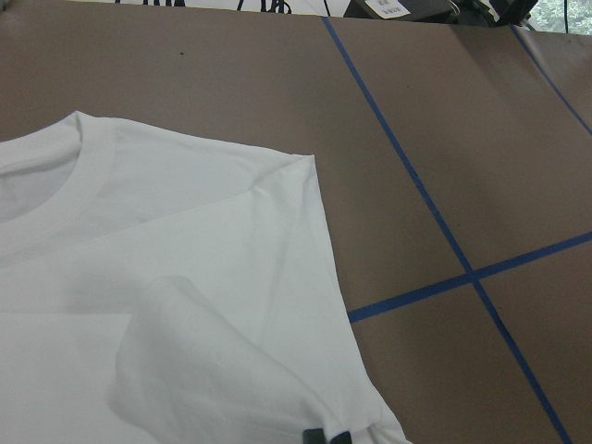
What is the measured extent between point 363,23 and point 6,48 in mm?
446

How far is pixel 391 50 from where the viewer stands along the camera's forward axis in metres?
0.606

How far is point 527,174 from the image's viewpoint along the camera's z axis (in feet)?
1.840

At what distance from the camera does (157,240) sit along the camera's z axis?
34.0 cm

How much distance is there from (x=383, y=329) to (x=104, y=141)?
287 millimetres

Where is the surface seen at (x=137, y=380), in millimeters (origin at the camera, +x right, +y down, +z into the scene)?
(-103, 102, 280)

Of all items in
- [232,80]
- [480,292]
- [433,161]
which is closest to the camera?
[480,292]

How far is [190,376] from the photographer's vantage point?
272mm

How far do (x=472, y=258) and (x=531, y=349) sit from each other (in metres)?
0.101

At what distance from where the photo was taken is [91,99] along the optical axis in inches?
15.37

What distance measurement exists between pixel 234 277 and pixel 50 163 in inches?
6.82

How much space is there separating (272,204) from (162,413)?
194 millimetres

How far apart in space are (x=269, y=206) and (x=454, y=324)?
201 millimetres

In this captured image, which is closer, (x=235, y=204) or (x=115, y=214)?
(x=115, y=214)

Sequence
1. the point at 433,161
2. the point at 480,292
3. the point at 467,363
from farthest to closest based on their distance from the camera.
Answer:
1. the point at 433,161
2. the point at 480,292
3. the point at 467,363

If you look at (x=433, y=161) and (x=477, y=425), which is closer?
(x=477, y=425)

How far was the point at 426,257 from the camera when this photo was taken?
427 millimetres

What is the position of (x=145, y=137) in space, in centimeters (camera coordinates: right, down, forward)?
(-13.5, -7.8, 38.7)

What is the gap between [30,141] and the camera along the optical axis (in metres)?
0.347

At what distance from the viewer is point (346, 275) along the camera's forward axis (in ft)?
1.262

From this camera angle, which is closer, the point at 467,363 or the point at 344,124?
the point at 467,363

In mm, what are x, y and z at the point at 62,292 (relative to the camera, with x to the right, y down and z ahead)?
(-162, 47, 297)

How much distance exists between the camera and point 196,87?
44.2cm
